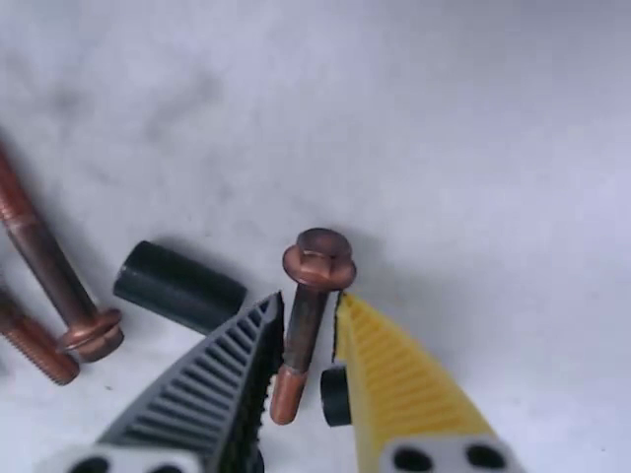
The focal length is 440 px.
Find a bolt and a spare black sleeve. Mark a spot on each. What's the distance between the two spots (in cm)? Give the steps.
Bolt: at (301, 336), depth ≈ 13.6 cm
Spare black sleeve: at (178, 286), depth ≈ 13.0 cm
Gap in the image plane ≈ 3.9 cm
Depth gap = 13.6 - 13.0 = 0.6 cm
Straight-line distance = sqrt(gap in the image plane^2 + depth gap^2) = sqrt(3.9^2 + 0.6^2) = 3.9 cm
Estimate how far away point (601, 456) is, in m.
0.160
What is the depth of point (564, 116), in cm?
11.2
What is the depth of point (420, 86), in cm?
11.3
